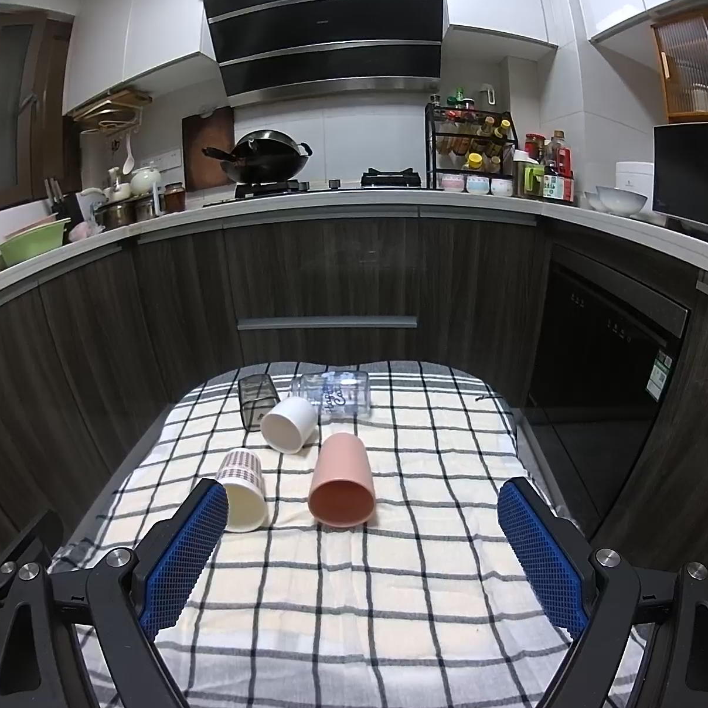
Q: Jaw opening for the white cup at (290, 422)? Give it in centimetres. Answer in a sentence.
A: Edge to edge, the white cup at (290, 422) spans 8.5 cm.
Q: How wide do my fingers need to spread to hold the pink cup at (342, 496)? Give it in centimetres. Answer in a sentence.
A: For the pink cup at (342, 496), the width is 6.3 cm.
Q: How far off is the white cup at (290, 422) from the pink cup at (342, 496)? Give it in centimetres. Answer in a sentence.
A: The segment joining the pink cup at (342, 496) and the white cup at (290, 422) has a length of 13.9 cm.
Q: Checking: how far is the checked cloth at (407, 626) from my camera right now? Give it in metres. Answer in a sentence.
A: From the lens, the checked cloth at (407, 626) is about 0.280 m away.
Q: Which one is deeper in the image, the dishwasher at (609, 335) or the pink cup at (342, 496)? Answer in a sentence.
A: As for the pink cup at (342, 496) and the dishwasher at (609, 335), the farther away is the dishwasher.
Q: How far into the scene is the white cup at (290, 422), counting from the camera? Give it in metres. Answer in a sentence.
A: In this image, the depth of the white cup at (290, 422) is roughly 0.480 m.
